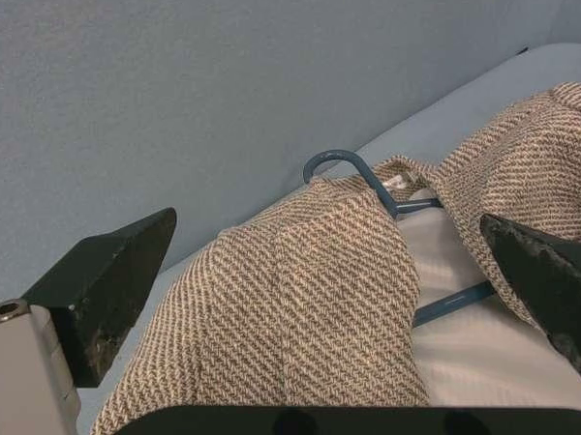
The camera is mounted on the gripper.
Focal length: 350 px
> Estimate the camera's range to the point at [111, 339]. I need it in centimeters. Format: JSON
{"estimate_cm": 8.6}
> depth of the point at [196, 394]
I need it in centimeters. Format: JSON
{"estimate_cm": 16.5}
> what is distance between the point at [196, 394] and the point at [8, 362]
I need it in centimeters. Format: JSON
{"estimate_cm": 11.6}
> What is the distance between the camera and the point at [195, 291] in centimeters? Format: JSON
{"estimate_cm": 18.7}
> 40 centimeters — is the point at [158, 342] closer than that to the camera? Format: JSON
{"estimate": true}
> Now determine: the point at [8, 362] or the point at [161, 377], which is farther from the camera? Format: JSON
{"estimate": "point at [161, 377]"}
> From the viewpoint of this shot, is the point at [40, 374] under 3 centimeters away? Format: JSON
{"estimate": false}
